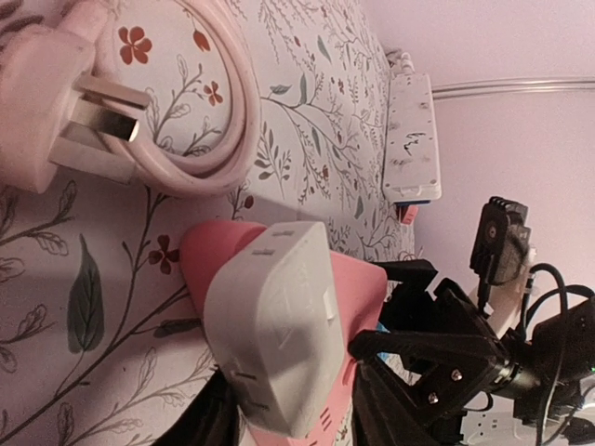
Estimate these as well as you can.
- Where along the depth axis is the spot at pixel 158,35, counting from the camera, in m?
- 0.104 m
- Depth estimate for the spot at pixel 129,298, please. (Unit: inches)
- 3.7 in
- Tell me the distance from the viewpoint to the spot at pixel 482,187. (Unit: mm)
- 692 mm
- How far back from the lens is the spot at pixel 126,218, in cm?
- 9.5 cm
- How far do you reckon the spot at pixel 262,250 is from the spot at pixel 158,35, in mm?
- 96 mm
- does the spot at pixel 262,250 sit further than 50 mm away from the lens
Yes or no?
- yes
